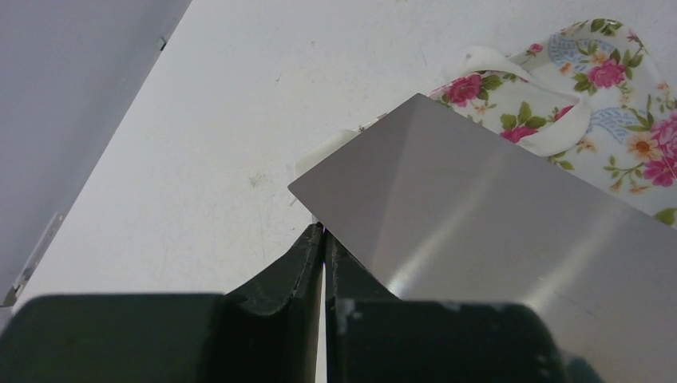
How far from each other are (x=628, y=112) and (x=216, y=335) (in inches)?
9.93

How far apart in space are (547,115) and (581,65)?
3.6cm

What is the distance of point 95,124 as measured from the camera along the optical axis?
1.647 feet

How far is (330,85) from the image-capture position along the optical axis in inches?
12.14

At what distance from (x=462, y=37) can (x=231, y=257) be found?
0.911ft

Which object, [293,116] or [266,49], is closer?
[293,116]

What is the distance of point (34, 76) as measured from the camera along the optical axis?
1.375 ft

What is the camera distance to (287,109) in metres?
0.33

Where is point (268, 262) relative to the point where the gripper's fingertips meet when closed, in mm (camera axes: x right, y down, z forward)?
(-57, 44, 166)

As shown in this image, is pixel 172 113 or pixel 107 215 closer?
pixel 172 113

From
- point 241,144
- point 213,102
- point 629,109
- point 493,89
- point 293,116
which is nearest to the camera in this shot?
point 629,109

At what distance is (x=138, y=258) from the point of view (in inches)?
16.32

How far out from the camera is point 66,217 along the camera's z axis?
519 millimetres

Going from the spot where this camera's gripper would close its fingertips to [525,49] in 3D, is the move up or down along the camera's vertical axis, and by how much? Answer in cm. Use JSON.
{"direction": "up", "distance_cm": 11.1}

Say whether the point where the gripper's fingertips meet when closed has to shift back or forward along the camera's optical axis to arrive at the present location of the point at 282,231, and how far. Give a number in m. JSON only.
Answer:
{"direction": "forward", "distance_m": 0.163}

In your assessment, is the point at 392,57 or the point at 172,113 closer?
the point at 392,57

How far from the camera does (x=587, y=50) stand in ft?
0.70

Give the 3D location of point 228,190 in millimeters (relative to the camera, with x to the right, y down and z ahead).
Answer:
(-110, -6, 353)

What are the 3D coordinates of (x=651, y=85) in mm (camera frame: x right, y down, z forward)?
(170, -60, 185)

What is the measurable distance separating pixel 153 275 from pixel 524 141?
39.5 cm

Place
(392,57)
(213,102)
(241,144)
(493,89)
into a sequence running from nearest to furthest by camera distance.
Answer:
(493,89)
(392,57)
(241,144)
(213,102)

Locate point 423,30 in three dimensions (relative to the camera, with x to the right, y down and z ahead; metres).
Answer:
(0.069, -0.131, 0.272)

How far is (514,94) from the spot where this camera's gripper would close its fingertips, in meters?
0.17

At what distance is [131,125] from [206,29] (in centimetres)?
16.9

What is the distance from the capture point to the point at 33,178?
0.50m

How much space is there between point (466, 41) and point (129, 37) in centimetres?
43.5

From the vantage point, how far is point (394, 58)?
11.06 inches
